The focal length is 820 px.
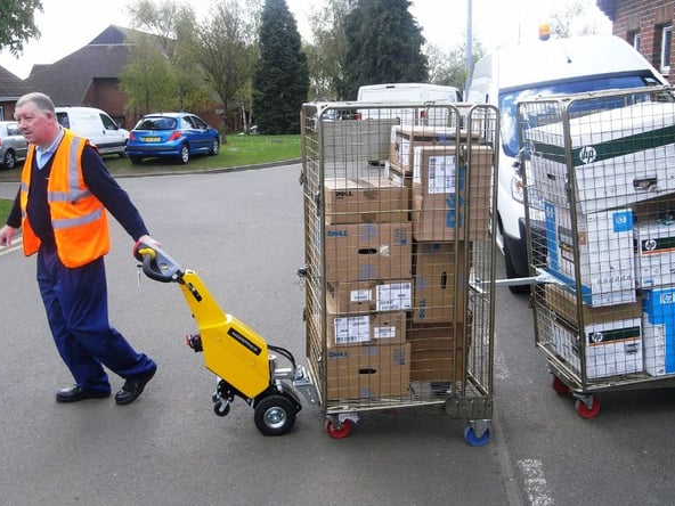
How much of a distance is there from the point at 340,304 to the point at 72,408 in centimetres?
213

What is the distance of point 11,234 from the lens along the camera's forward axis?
5806 mm

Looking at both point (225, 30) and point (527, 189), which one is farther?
point (225, 30)

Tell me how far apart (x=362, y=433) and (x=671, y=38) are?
11.1 meters

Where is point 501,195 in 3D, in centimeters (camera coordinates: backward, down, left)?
(-828, -58, -166)

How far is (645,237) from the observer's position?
4.70m

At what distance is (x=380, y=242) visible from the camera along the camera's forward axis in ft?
14.7

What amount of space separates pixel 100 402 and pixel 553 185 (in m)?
3.29

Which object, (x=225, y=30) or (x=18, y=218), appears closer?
(x=18, y=218)

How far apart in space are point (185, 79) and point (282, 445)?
35.5 metres

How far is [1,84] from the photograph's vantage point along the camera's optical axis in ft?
138

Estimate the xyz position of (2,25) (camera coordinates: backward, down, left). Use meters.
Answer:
(-21.26, -5.84, 8.59)

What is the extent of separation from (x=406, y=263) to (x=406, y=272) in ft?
0.17

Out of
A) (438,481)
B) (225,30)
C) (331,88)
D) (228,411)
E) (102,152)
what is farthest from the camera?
(331,88)

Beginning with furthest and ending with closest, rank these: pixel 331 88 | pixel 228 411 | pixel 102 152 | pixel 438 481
pixel 331 88, pixel 102 152, pixel 228 411, pixel 438 481

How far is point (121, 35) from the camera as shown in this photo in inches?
2757

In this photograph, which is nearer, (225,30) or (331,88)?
(225,30)

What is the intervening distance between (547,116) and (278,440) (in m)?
2.69

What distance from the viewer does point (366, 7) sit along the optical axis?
52382mm

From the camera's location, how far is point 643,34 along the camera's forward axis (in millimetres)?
14656

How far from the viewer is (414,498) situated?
4.10 meters

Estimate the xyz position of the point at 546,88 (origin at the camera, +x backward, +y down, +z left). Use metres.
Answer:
(-8.62, -1.74, -2.20)

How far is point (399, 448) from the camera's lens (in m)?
4.68
